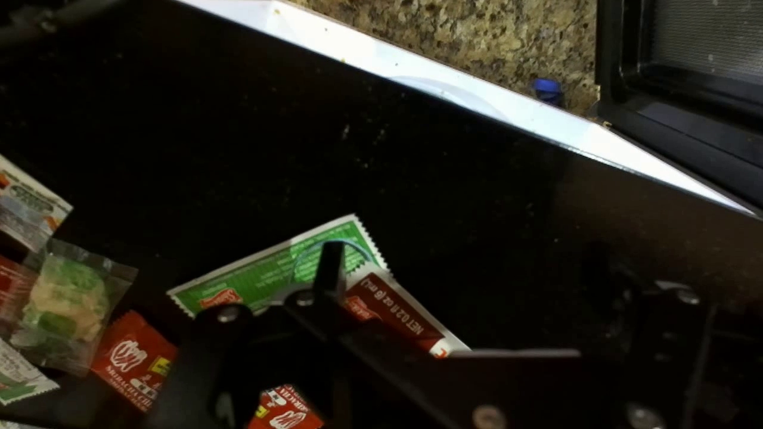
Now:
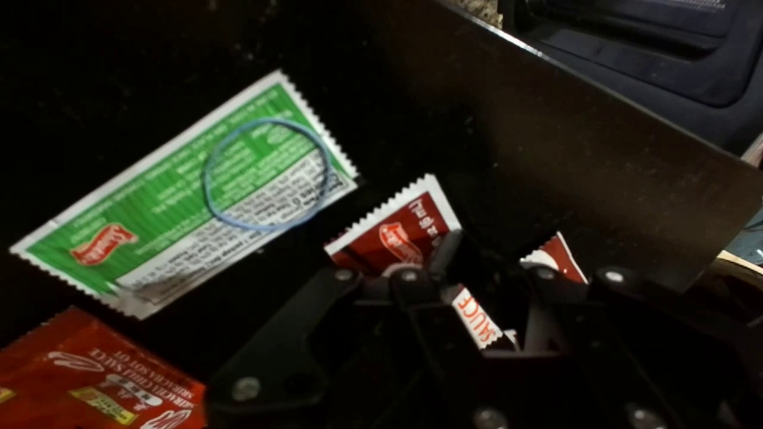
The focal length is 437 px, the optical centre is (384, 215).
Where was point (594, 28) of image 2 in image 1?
[685, 102]
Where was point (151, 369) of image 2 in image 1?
hidden
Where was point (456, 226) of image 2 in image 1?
hidden
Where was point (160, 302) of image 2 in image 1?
hidden
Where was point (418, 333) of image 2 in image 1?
on the gripper
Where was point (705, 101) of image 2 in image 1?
out of view
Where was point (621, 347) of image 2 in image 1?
on the gripper
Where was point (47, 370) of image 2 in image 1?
hidden
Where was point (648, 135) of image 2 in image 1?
[706, 217]
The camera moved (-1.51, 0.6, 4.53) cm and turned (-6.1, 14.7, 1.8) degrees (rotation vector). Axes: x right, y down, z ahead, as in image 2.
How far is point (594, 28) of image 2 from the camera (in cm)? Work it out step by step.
In image 1: (685, 102)
Lens distortion: small
Without the rotation = (685, 102) rotated by (6.1, -14.7, -1.8) degrees = (545, 61)
Parallax in x = 545 - 594 = -49 px
Pixels from centre = 545 - 384 = 161 px
Depth = (focal length × move right - pixels from centre × move ahead) / parallax = (437 × (-1.51) - 161 × 4.53) / (-49) = (-659.87 - 729.33) / (-49) = -1389.2 / (-49) = 28.4 cm
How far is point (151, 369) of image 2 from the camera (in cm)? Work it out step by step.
In image 1: hidden, so can't triangulate
Depth by eye ≈ 16.0 cm
